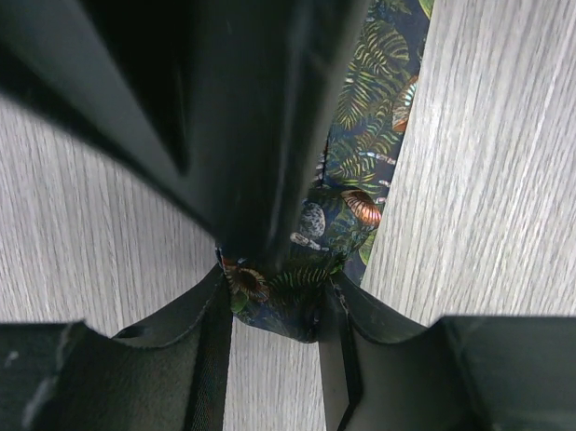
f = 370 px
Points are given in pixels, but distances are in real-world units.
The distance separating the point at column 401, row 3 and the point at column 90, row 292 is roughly 6.9 in.
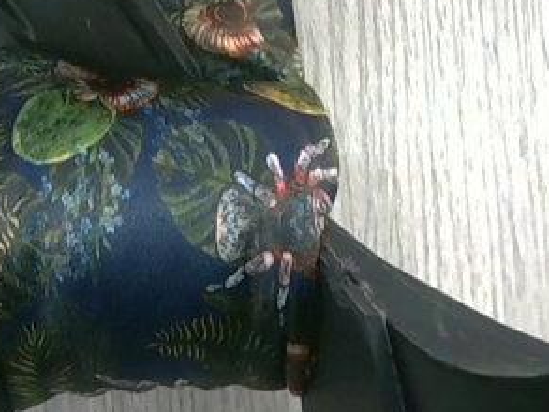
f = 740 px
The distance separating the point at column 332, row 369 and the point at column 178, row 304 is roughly 1.0 in.
